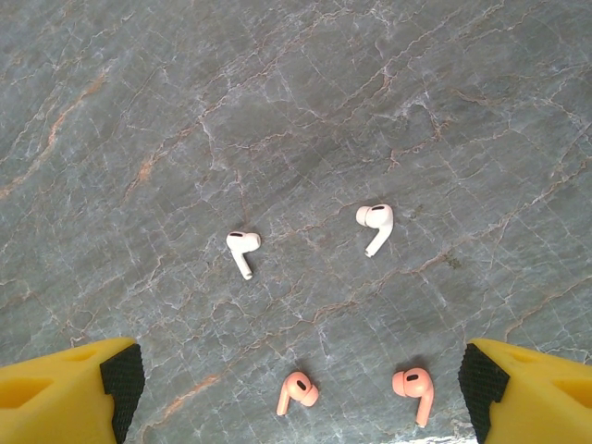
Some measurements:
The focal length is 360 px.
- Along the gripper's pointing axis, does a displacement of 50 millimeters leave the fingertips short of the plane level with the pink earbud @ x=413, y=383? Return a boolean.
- True
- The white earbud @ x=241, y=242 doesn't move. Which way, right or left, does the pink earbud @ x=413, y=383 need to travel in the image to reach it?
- Left.
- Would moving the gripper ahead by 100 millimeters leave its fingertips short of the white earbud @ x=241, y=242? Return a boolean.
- True
